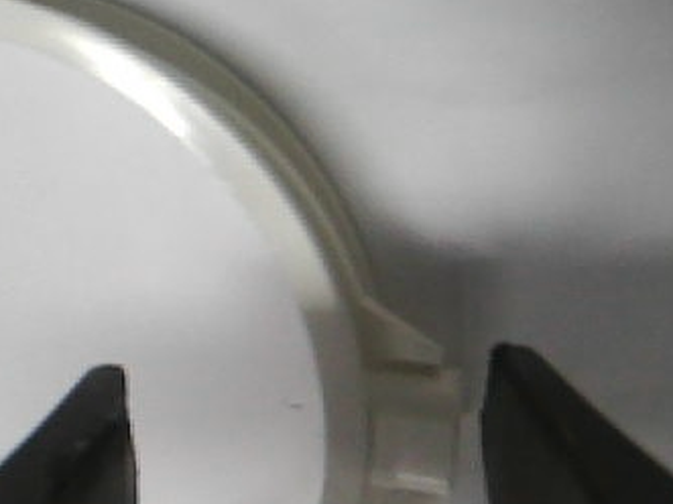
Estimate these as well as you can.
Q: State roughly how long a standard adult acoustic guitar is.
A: A standard adult acoustic guitar is about one metre long.
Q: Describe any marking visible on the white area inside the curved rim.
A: There is a small, short dark mark on the otherwise plain white area near the bottom.
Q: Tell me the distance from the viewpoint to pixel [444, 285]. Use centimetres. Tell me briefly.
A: About 15.5cm.
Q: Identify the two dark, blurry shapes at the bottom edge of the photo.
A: They appear to be the fingers of the gripper that the camera is mounted on.
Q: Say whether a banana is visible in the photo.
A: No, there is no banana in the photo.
